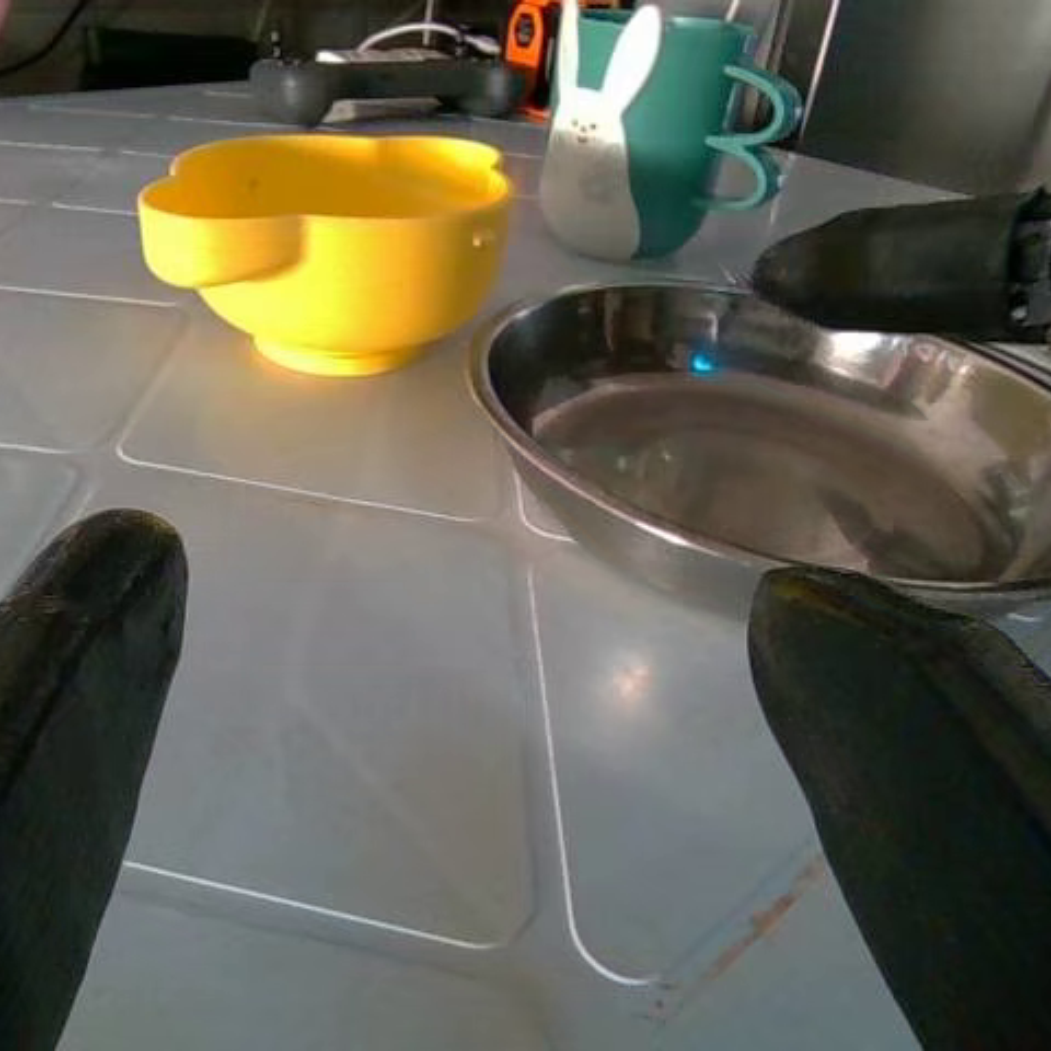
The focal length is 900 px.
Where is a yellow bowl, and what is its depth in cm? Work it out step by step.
Location: (347, 250)
Opposite edges: (145, 253), (502, 253)
Span in pixels = 502 - 145 = 357 px
True span: about 10.3 cm
Distance from the camera = focal length * true span / span in pixels = 900 * 10.3 / 357 = 26.0 cm
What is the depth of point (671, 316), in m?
0.283
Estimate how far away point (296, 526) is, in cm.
21.4
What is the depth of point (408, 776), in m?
0.154
